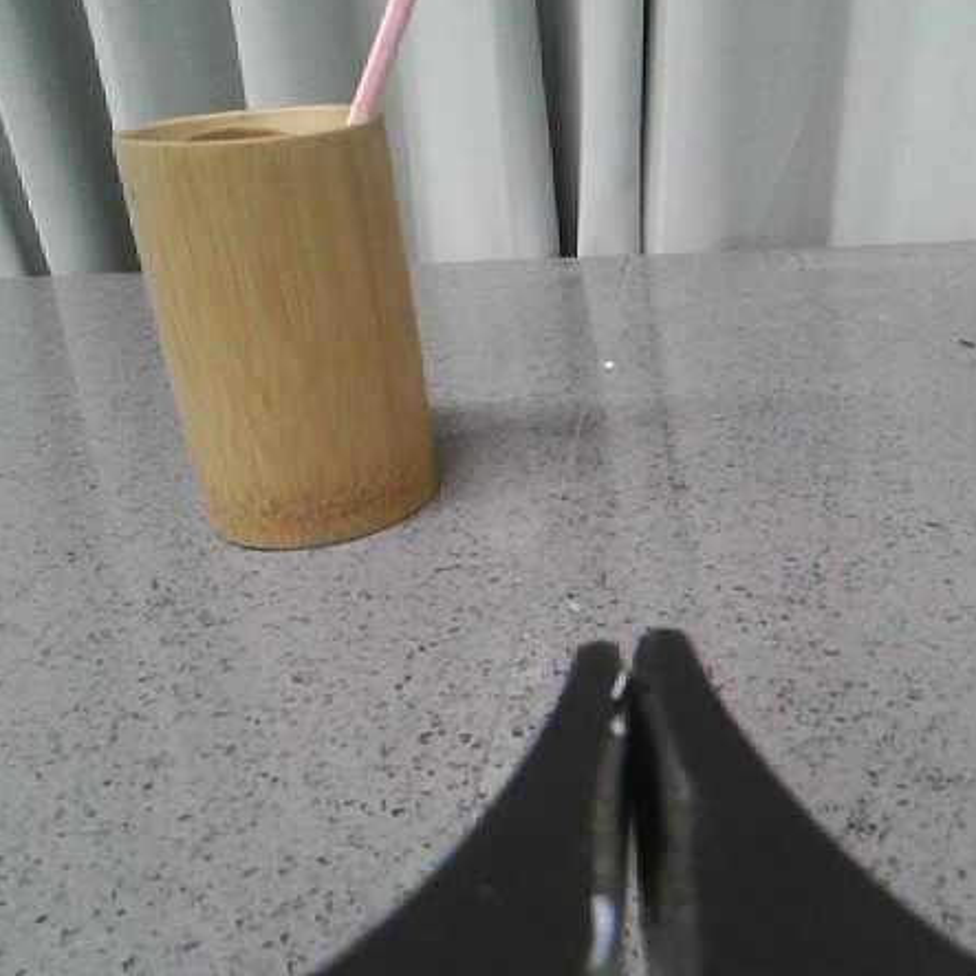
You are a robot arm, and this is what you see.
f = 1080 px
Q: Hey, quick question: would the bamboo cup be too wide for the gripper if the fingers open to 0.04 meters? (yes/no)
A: yes
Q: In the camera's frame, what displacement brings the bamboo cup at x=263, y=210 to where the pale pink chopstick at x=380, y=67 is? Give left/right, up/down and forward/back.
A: right: 0.027 meters, then up: 0.048 meters, then forward: 0.024 meters
